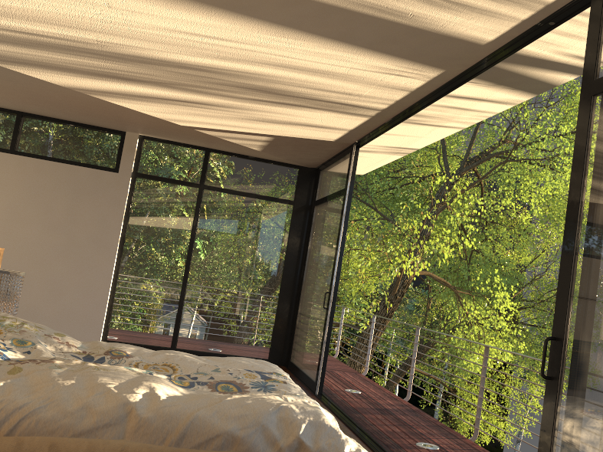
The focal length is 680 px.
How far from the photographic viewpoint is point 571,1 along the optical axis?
292 centimetres

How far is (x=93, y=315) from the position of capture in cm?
794

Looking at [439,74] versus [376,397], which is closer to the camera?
[439,74]

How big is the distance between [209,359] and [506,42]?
2.33 m

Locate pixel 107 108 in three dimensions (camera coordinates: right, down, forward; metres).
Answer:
(-1.56, -0.95, 5.65)

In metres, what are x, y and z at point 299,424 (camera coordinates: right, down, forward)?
(-0.01, 0.70, 2.42)

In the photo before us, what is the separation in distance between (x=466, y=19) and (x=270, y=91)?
1.81 m

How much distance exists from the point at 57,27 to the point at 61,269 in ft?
16.0

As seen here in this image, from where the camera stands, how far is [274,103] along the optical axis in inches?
199

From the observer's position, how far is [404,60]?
3881 millimetres

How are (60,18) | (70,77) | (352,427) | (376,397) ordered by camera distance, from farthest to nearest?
(376,397) > (352,427) > (70,77) > (60,18)

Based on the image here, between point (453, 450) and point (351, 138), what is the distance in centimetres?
300

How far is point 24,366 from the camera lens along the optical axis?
2548mm

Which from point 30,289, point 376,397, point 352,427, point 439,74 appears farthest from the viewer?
point 30,289

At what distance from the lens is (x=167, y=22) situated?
3.37m

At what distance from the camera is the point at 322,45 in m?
3.66

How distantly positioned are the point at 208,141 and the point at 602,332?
546cm

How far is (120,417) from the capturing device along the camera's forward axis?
7.60ft

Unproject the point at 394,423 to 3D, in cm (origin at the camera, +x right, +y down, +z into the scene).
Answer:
(77, 165, 563)

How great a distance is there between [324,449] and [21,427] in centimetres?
98

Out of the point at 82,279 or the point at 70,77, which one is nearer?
the point at 70,77

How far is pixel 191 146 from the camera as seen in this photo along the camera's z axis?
27.3 feet
